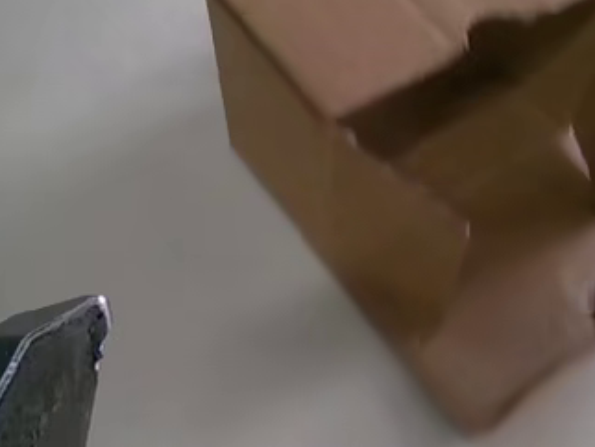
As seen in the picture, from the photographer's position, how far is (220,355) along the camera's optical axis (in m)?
0.197

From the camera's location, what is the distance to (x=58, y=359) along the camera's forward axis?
0.082 meters

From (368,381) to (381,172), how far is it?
0.057 metres

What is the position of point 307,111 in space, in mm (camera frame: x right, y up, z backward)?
(2, 27, -180)

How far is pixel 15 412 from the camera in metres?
0.069

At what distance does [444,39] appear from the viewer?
0.182m

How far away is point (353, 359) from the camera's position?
0.193 meters

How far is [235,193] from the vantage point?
0.751ft

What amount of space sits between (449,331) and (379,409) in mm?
30

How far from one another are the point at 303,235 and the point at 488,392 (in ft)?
0.233

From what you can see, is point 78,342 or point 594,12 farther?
point 594,12

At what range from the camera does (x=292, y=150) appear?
0.199 metres

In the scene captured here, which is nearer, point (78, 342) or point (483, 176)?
point (78, 342)

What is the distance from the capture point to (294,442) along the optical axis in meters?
0.181

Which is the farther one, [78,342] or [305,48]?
[305,48]

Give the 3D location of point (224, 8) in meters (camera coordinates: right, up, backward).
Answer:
(-0.020, 0.057, -0.198)

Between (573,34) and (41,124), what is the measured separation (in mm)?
173

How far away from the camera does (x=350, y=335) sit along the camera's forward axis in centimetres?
19.7

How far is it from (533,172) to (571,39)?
41 mm

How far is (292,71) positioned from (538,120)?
0.307ft

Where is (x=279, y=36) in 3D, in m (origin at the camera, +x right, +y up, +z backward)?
(-0.004, 0.047, -0.187)
